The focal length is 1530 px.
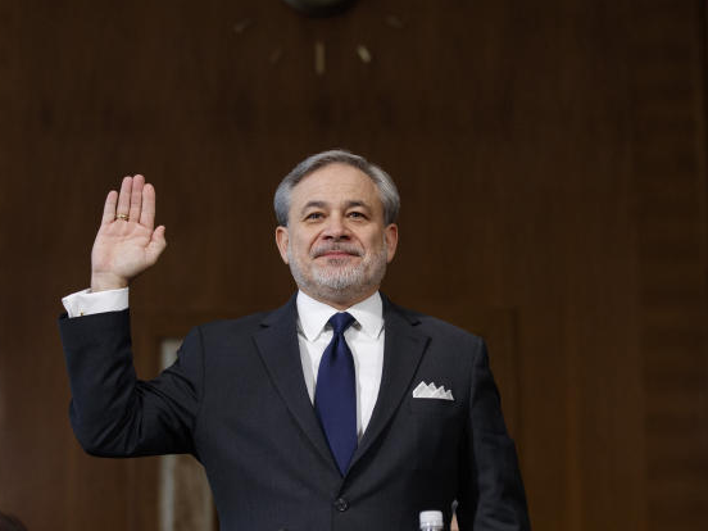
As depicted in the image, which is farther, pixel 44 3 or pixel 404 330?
pixel 44 3

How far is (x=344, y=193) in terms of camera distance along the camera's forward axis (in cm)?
277

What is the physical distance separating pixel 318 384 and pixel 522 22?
4749 millimetres

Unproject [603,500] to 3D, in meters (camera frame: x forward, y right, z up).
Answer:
(6.79, 1.11, -1.05)

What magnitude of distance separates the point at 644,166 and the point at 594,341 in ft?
2.79

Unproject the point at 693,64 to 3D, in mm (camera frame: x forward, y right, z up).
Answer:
(7137, 1582, 936)

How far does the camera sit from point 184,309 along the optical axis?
22.6 feet

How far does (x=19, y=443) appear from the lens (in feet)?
22.3

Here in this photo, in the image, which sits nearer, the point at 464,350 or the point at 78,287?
the point at 464,350

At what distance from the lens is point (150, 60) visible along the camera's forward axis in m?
7.11

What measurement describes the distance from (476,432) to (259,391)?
1.28ft

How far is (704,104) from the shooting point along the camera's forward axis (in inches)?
280

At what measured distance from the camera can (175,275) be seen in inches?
273

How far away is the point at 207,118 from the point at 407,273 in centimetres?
117

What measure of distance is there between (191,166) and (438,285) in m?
1.26

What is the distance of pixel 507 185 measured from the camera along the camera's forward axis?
705 centimetres

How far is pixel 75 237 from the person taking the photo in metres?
6.94

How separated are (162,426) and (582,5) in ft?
16.3

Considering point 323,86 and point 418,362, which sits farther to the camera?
point 323,86

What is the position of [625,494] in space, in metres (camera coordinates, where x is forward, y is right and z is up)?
(6.81, 1.21, -1.02)

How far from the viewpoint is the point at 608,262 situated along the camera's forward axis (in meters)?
6.99
